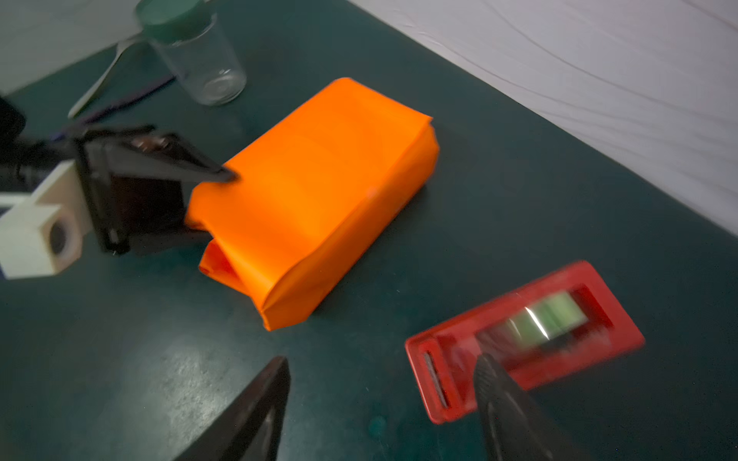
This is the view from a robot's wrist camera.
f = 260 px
From where this photo was taken, how far away is the red tape dispenser located at (526, 343)?
Options: 0.098 metres | 0.187 metres
0.187 metres
Camera distance of point (366, 45)?
Options: 0.999 metres | 0.465 metres
0.465 metres
Range to point (669, 327)?
Options: 0.243 metres | 0.111 metres | 0.532 metres
0.243 metres
